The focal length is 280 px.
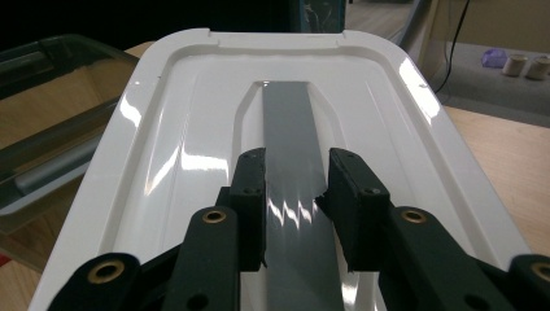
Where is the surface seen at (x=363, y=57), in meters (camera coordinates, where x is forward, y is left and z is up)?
(0.225, -0.072, 0.079)

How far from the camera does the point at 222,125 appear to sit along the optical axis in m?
0.18

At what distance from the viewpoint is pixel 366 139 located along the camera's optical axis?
0.17 meters

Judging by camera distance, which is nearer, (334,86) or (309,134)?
(309,134)

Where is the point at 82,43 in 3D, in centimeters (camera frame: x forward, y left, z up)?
(30.3, 20.8, 12.3)

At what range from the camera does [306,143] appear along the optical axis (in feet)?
0.46

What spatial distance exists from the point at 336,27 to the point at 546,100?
3.944 feet

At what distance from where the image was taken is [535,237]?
0.706 feet

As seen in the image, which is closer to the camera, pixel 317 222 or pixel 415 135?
pixel 317 222

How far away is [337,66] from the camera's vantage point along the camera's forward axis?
216 millimetres

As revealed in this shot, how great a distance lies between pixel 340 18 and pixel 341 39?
184.7 cm

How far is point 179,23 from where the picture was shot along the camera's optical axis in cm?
133.6

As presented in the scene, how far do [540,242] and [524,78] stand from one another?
6.247 ft

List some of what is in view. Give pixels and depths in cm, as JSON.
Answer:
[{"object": "grey handle strip", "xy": [292, 136], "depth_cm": 14.4}]

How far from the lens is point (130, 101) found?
0.571ft

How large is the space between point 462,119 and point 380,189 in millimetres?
326

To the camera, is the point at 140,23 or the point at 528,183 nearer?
the point at 528,183

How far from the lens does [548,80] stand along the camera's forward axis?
1.53 meters
